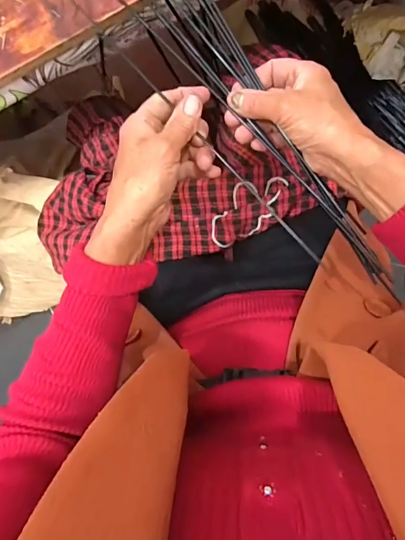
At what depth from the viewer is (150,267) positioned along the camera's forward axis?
338 mm

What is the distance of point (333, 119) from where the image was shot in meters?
0.277

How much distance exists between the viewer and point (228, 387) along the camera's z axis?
296 mm

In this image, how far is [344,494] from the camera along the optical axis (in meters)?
0.196

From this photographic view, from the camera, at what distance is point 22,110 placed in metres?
1.200

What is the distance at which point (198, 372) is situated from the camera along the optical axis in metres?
0.357

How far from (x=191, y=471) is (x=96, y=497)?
59 mm

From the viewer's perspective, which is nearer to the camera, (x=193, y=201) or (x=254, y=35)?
(x=193, y=201)

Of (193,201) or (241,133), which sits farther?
(193,201)

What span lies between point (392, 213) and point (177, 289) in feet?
0.906

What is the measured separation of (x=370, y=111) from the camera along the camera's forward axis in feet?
3.305

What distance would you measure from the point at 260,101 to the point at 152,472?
275 mm

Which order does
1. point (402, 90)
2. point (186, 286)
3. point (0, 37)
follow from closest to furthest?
1. point (0, 37)
2. point (186, 286)
3. point (402, 90)

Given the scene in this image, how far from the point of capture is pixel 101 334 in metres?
0.331

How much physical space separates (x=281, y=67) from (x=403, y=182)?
0.148 meters

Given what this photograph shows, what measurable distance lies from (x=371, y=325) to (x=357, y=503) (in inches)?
7.82

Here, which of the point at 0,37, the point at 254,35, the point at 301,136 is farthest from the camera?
the point at 254,35

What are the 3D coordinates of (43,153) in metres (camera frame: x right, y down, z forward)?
(-0.316, -0.236, 0.762)

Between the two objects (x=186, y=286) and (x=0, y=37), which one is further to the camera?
(x=186, y=286)

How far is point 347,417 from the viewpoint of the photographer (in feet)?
0.684

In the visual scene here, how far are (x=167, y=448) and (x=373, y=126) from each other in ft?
3.564

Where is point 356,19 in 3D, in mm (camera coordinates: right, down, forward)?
(384, -624, 862)

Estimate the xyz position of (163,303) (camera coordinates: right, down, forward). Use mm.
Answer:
(-47, 39, 484)
